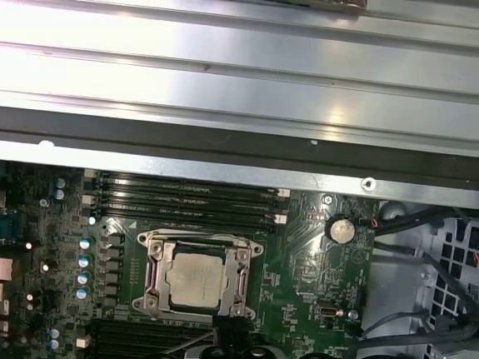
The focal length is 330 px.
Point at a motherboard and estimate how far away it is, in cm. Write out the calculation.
Pixel: (132, 258)
Opposite edges: (22, 281), (362, 310)
Apparent span = √((362 − 22)² + (310 − 281)²) = 341 px
Physical span ≈ 29.0 cm
Depth = focal length × physical span / apparent span = 330 × 29.0 / 341 = 28.1 cm
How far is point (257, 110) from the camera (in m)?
0.289
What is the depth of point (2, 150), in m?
0.117
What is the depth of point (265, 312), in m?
0.280
